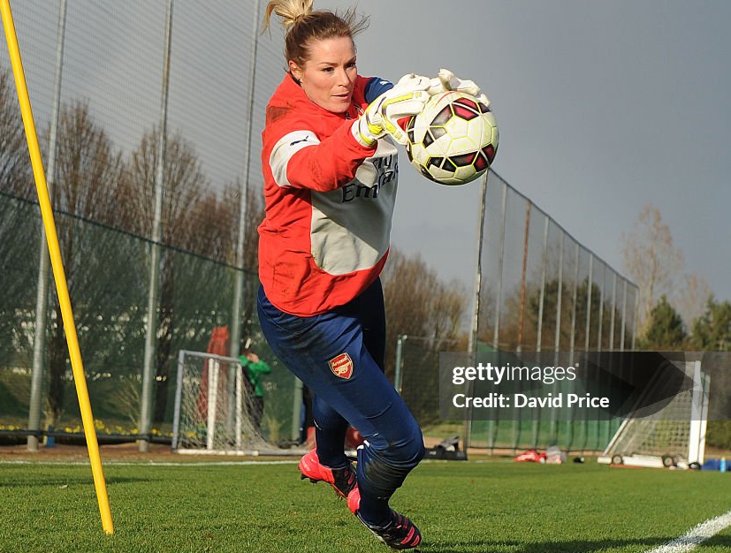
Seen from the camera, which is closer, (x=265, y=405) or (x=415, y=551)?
(x=415, y=551)

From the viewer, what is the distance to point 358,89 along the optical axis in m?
4.06

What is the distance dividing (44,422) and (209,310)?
440 cm

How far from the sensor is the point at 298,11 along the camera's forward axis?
12.7ft

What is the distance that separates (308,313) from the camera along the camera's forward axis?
3.73 metres

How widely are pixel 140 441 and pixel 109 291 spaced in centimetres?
224

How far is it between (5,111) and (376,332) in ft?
37.3

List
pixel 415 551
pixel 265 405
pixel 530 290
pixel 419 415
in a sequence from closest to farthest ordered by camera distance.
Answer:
pixel 415 551
pixel 265 405
pixel 419 415
pixel 530 290

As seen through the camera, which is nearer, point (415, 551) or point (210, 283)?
point (415, 551)

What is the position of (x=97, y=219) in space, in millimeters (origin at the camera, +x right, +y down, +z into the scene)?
(-4281, -911, 15261)

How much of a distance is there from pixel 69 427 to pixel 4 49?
4.87m

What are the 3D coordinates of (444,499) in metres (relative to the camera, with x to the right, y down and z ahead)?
(0.64, 1.81, 7.79)

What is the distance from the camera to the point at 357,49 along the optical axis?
3.81 meters

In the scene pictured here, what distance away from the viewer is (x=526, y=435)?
1017 inches

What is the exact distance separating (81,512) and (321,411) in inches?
68.2

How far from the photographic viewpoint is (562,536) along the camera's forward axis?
5513mm

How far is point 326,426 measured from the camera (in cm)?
436

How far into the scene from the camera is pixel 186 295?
15490 mm

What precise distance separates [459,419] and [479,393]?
4.84 ft

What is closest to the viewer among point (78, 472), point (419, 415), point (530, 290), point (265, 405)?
point (78, 472)

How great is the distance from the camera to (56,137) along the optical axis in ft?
40.7

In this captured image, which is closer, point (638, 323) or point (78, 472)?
point (78, 472)

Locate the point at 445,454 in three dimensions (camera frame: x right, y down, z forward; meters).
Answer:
(1.56, 3.46, 18.68)
